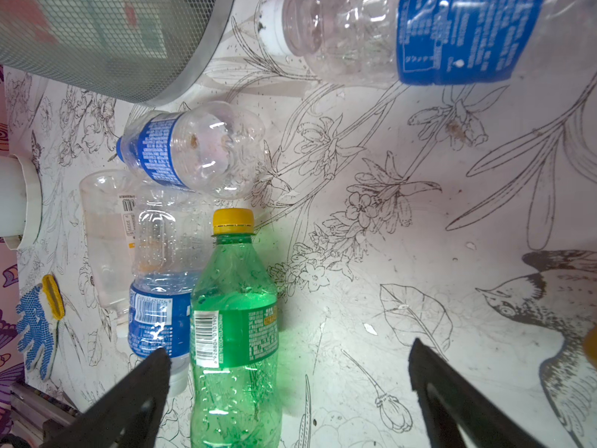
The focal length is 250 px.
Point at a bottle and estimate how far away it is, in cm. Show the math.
Pixel: (235, 330)
Edge pixels: (191, 328), (277, 328)
Size in the image = 277 - 191 = 86 px
True size ≈ 5.6 cm
Distance = focal length × true size / size in the image = 250 × 5.6 / 86 = 16.3 cm
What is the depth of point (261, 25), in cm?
15.7
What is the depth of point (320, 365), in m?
0.185
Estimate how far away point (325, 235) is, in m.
0.181
